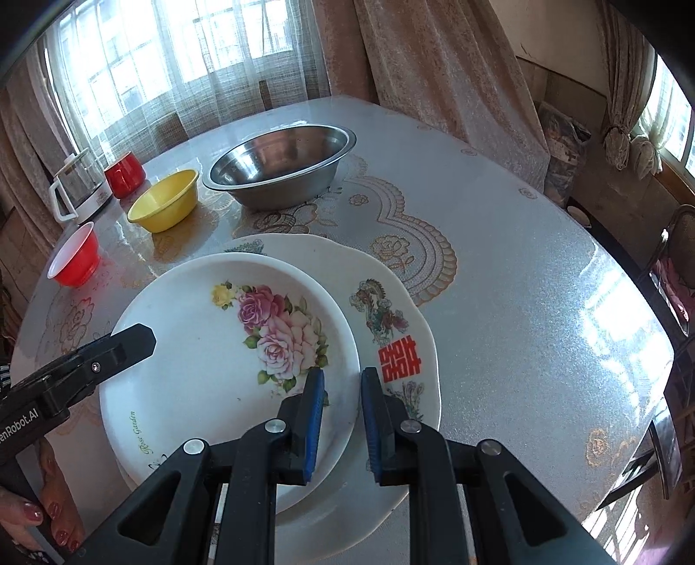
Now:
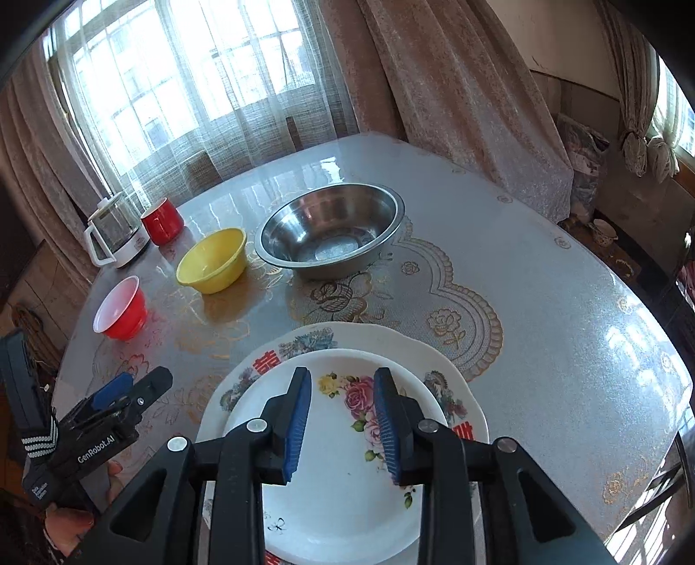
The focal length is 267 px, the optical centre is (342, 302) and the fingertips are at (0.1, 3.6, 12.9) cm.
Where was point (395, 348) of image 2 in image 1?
[330, 259]
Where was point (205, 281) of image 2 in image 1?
[153, 216]
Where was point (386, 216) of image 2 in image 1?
[336, 150]
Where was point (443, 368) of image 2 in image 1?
[382, 278]
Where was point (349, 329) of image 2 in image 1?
[282, 240]
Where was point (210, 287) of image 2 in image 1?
[158, 224]
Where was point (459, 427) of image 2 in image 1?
[399, 342]
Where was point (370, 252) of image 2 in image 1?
[313, 177]
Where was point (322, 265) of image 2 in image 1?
[262, 186]
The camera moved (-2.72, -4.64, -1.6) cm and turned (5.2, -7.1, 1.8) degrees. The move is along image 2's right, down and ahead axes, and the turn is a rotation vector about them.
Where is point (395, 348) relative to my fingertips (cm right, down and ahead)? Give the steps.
Same point in image 1: (330, 259)
Lens distortion: small
Without the rotation = (330, 259) rotated by (-5.2, 7.1, -1.8) degrees = (362, 283)
Disparity in y = 283 - 348 = -65 px
Pixels from centre = 283 - 302 = -19 px
Depth = (focal length * move down - pixels from centre * move ahead) / disparity = (267 * (-4.64) - (-19) * (-1.6)) / (-65) = (-1238.88 - 30.4) / (-65) = -1269.28 / (-65) = 19.5 cm
Right of the camera = (x - centre x) * depth / focal length = (395 - 342) * 19.5 / 267 = 3.9 cm
Down from the camera = (y - centre y) * depth / focal length = (348 - 302) * 19.5 / 267 = 3.4 cm
From the fingertips = (right, down, depth) - fingertips = (3.9, 3.4, 19.5) - (0.1, 3.6, 12.9) = (3.8, -0.2, 6.6) cm
Is that point where the fingertips would close? no
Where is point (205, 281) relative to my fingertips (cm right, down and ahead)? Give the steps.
Same point in image 1: (153, 216)
Lens distortion: too large to triangulate
Depth by eye ≈ 30.1 cm
Right of the camera ≈ -17.0 cm
Down from the camera ≈ -2.7 cm
From the fingertips = (right, down, depth) - fingertips = (-17.0, -2.7, 30.1) - (0.1, 3.6, 12.9) = (-17.1, -6.3, 17.2) cm
Is that point where the fingertips would close? no
